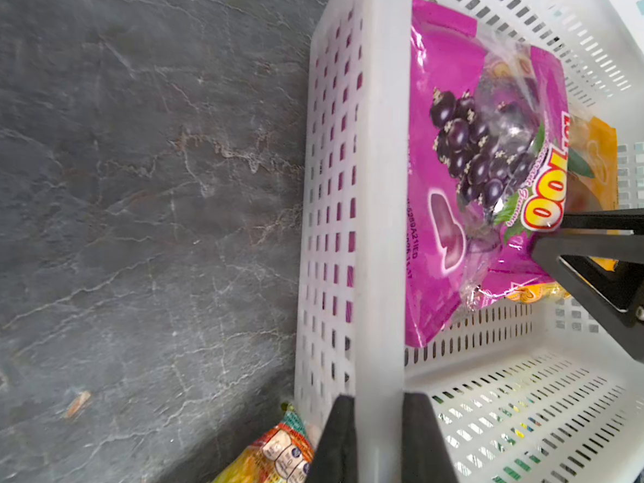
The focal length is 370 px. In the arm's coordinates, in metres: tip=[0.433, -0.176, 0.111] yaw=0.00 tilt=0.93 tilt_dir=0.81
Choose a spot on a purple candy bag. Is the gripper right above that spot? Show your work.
Purple candy bag: pixel (489, 101)
Spot straight below the gripper: (231, 356)
Offset right in the picture: about 0.079 m
Offset up in the picture: about 0.107 m
Picture right, in the arm's axes = (cos(yaw), sin(yaw)) = (cos(0.00), sin(0.00)) = (1.000, 0.000)
Picture up, in the arm's axes = (-sin(yaw), cos(yaw)) = (0.000, 1.000)
Move = offset right * picture right + offset up * picture up = 0.079 * (1.000, 0.000) + 0.107 * (0.000, 1.000) = (0.079, 0.107) m
Target = tip + move = (0.433, -0.176) + (0.079, 0.107) = (0.512, -0.069) m
Length of the move = sqrt(0.079^2 + 0.107^2) = 0.133 m
Lined up (within 0.02 m)? 0.133 >= 0.02, so no
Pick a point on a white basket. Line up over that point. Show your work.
White basket: pixel (540, 390)
Spot straight below the gripper: (231, 356)
Offset right in the picture: about 0.204 m
Offset up in the picture: about -0.044 m
Picture right, in the arm's axes = (cos(yaw), sin(yaw)) = (cos(0.00), sin(0.00)) = (1.000, 0.000)
Picture up, in the arm's axes = (-sin(yaw), cos(yaw)) = (0.000, 1.000)
Move = offset right * picture right + offset up * picture up = 0.204 * (1.000, 0.000) + (-0.044) * (0.000, 1.000) = (0.204, -0.044) m
Target = tip + move = (0.433, -0.176) + (0.204, -0.044) = (0.637, -0.220) m
Length of the move = sqrt(0.204^2 + (-0.044)^2) = 0.209 m
Already lined up (within 0.02 m)? 0.209 >= 0.02, so no
